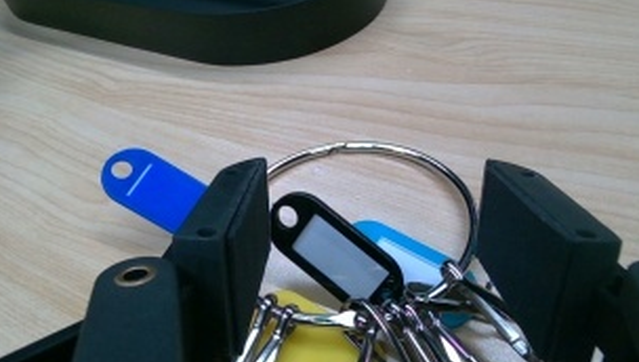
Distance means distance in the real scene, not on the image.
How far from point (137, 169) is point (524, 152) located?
0.145 metres

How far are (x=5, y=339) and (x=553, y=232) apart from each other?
164 millimetres

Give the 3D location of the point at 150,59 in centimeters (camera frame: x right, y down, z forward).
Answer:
(-9.4, -6.7, 25.6)

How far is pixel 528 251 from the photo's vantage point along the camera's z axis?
8.2 centimetres

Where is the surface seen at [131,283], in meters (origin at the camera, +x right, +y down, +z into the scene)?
(-0.028, 0.015, 0.068)

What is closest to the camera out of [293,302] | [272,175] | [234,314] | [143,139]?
[234,314]

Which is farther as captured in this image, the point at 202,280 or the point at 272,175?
the point at 272,175

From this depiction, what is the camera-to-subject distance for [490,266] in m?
0.098

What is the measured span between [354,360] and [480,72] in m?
0.151

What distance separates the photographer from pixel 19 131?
22.5 cm

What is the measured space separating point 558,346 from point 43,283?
16.2 centimetres

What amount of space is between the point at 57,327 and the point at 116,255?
29 mm

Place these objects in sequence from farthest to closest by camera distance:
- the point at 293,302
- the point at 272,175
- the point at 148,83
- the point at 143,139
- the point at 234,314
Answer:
the point at 148,83 > the point at 143,139 > the point at 272,175 > the point at 293,302 > the point at 234,314

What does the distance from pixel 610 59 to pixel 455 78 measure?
0.075 metres

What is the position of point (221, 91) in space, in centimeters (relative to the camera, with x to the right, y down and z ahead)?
(-4.8, -4.4, 22.8)

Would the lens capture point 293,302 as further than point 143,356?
Yes

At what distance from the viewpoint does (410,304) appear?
125 mm

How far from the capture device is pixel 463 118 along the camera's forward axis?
194mm

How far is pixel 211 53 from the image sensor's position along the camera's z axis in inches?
9.43

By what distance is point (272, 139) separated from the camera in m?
0.199

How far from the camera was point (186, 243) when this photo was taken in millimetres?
72

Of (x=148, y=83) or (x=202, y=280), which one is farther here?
(x=148, y=83)

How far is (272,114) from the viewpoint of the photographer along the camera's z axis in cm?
21.0
